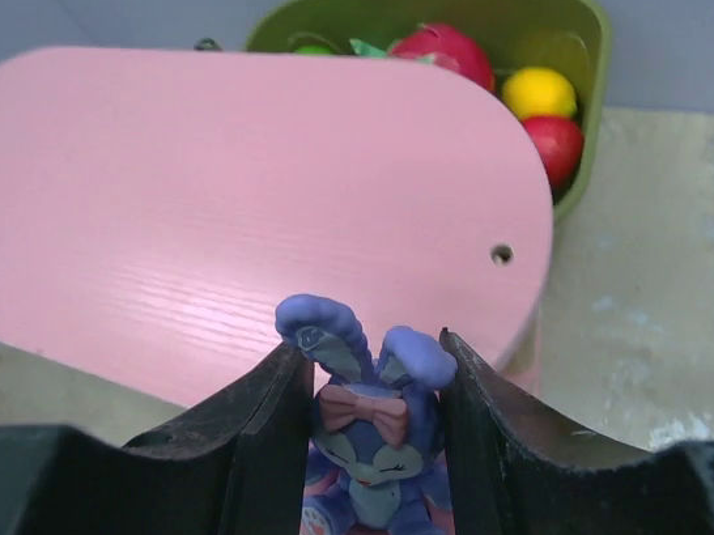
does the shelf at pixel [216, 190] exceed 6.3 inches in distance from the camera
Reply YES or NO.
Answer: YES
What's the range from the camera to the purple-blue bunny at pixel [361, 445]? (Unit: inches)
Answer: 4.7
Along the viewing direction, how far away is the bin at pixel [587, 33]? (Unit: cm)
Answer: 47.6
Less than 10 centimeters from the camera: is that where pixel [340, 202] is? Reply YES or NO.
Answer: NO
